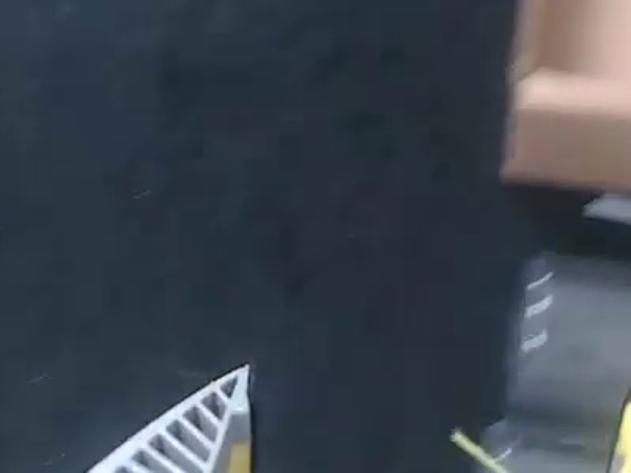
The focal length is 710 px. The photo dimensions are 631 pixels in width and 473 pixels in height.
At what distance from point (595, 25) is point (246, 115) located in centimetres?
10.9

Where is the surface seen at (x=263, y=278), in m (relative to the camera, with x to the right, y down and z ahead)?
(-0.016, 0.013, 0.215)

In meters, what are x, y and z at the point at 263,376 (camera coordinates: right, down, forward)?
(-0.015, 0.041, 0.207)

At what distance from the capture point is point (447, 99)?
0.217 m

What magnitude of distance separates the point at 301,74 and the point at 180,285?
7.7 cm

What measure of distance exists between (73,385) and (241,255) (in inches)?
2.58

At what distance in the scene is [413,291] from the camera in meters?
0.204

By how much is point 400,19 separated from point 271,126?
2.07 inches

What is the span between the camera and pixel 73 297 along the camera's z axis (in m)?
0.228

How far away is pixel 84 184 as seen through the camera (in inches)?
9.34

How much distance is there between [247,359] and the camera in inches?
8.24

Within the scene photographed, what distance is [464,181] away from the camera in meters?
0.209

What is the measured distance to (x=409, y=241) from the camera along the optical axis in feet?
0.681

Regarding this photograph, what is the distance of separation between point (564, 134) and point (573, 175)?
0.066ft

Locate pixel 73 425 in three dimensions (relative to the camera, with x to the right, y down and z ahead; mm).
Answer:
(-73, 57, 216)

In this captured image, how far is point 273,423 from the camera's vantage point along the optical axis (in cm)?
20.3

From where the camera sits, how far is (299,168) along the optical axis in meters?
0.222

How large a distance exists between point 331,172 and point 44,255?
97 millimetres
